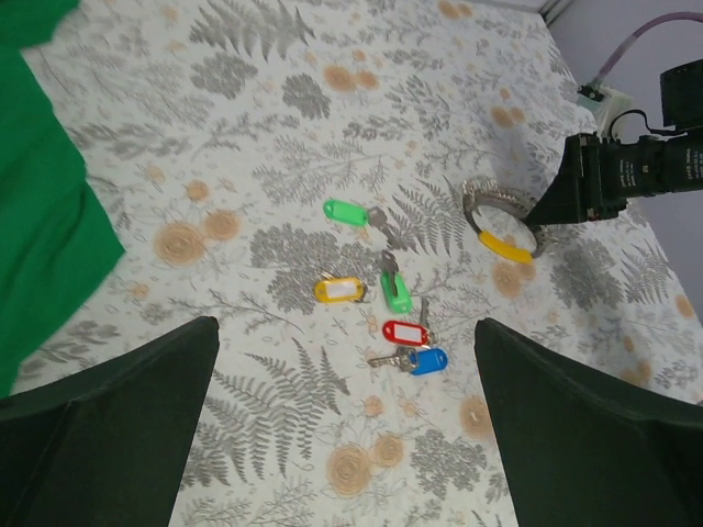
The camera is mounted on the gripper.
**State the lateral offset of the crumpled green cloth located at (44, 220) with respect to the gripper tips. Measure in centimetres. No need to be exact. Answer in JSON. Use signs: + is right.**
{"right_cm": -21}

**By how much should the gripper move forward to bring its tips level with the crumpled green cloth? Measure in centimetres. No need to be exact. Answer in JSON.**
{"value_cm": 13}

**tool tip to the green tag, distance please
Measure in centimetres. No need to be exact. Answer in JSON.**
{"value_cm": 30}

